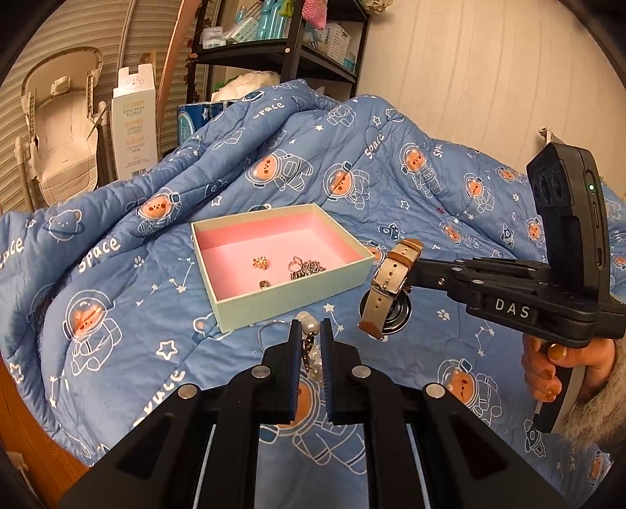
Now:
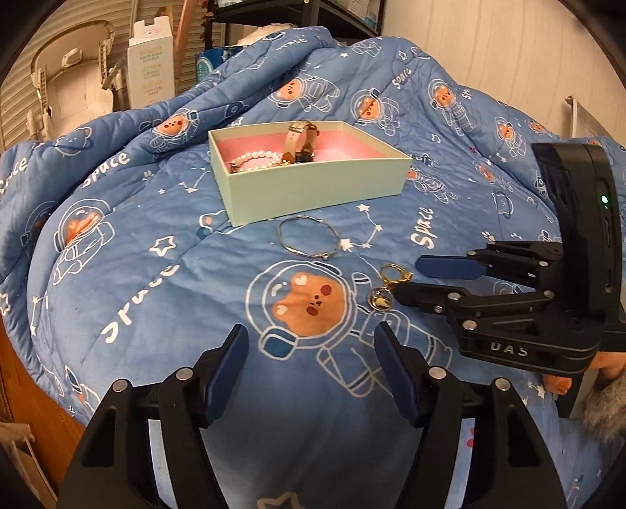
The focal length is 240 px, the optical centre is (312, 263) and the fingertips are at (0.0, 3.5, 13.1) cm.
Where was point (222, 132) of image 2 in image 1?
[203, 224]
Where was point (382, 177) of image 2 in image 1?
[347, 278]
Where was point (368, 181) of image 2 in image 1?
[334, 283]
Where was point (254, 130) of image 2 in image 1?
[233, 220]
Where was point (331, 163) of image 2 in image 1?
[301, 280]
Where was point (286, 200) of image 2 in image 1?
[264, 310]
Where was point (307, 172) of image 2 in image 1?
[281, 290]
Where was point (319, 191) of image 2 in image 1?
[291, 300]
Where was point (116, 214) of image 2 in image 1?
[117, 310]
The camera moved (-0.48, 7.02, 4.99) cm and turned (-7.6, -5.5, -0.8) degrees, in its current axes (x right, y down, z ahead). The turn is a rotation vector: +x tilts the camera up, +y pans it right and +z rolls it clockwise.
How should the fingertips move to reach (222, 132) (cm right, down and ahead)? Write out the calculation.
Match in image 1: (203, 224)
Lens distortion: too large to triangulate
Estimated depth ≈ 25.6 cm
Right of the camera ≈ -11.4 cm
Down from the camera ≈ -16.5 cm
From the fingertips = (right, down, depth) − fingertips = (-11.4, -16.5, 25.6) − (0.0, 3.5, 13.1) = (-11.4, -20.0, 12.5) cm
If I closed now, would that point be between the fingertips? no
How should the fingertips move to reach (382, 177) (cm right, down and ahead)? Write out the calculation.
Match in image 1: (347, 278)
Lens distortion: too large to triangulate
Estimated depth ≈ 23.4 cm
Right of the camera ≈ 7.3 cm
Down from the camera ≈ -9.0 cm
From the fingertips = (right, down, depth) − fingertips = (7.3, -9.0, 23.4) − (0.0, 3.5, 13.1) = (7.3, -12.5, 10.3) cm
If I closed now, would that point be between the fingertips? no
